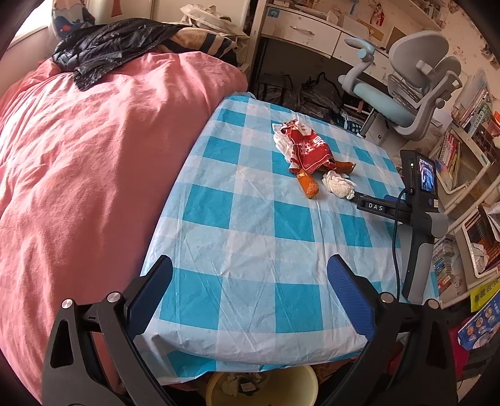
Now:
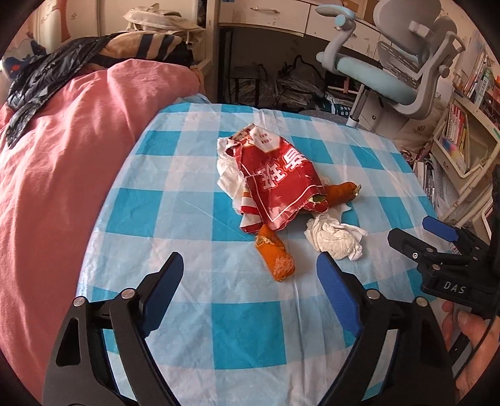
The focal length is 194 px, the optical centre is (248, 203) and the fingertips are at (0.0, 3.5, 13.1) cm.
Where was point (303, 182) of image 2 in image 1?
[323, 153]
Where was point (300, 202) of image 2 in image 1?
[321, 161]
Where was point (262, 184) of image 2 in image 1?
[300, 151]
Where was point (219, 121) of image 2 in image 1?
[270, 114]
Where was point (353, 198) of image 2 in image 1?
[350, 171]
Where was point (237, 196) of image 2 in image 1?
[287, 154]
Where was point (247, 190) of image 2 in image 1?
[293, 151]
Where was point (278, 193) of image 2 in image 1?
[309, 157]
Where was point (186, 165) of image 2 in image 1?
[253, 134]
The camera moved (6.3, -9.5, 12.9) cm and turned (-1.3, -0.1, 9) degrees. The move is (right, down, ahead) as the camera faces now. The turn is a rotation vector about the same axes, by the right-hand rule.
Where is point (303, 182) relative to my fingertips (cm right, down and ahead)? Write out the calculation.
Same point in image 1: (323, 153)
Lens distortion: too large to triangulate
Depth by eye ≈ 18.0 cm
Right of the camera ≈ 5.3 cm
Down from the camera ≈ -2.0 cm
From the fingertips = (right, down, depth) − fingertips = (5.3, -2.0, 18.0) − (0.0, 3.5, 13.1) = (5.3, -5.5, 4.9) cm
Between the fingers? no
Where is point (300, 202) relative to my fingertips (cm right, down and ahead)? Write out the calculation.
Same point in image 1: (321, 161)
Lens distortion: too large to triangulate
Depth by eye ≈ 17.3 cm
Right of the camera = (x − centre x) × depth / focal length = (300 − 248) × 17.3 / 194 = 4.6 cm
Down from the camera = (y − centre y) × depth / focal length = (202 − 203) × 17.3 / 194 = -0.1 cm
From the fingertips = (right, down, depth) − fingertips = (4.6, -0.1, 17.3) − (0.0, 3.5, 13.1) = (4.6, -3.6, 4.2) cm
Between the fingers? no
